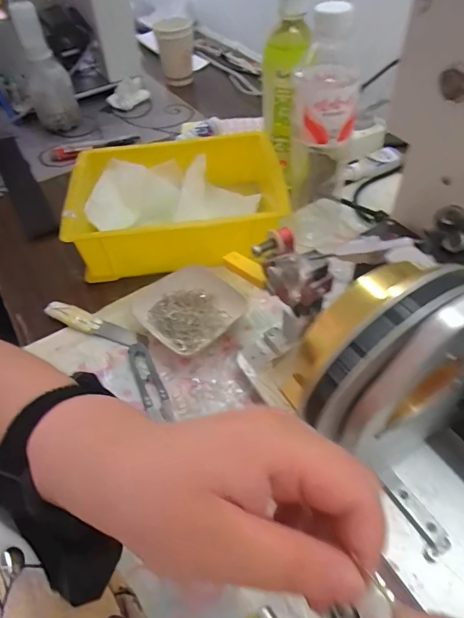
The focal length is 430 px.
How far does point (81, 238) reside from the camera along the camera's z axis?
44.0cm

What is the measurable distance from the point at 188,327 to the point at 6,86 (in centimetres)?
60.3

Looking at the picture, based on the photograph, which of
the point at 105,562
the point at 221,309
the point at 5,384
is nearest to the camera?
the point at 105,562

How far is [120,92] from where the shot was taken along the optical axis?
2.471 feet

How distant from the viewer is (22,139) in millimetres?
728

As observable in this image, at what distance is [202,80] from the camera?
85.1 cm

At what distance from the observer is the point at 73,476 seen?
0.198 metres

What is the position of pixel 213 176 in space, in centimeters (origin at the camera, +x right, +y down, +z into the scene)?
(-2.6, -18.2, 58.7)

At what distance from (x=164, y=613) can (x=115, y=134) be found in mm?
671

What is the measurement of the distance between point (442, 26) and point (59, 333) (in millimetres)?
410

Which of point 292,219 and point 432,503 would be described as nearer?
point 432,503

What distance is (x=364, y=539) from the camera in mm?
144

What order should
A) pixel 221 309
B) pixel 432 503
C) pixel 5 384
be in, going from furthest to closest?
1. pixel 221 309
2. pixel 432 503
3. pixel 5 384

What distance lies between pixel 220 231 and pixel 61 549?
0.318m

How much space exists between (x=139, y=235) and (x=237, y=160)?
0.199 meters

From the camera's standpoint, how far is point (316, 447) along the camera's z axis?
155mm

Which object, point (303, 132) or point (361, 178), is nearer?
point (303, 132)

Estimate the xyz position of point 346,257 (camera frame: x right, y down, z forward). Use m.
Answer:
(0.071, -0.032, 0.267)

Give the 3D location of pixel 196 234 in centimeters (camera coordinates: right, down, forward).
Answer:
(-3.8, -7.8, 45.3)

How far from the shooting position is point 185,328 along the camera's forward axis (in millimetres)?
429

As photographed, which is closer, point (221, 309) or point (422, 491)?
point (422, 491)

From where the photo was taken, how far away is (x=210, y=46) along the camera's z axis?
2.892ft

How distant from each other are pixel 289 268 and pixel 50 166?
0.527 metres
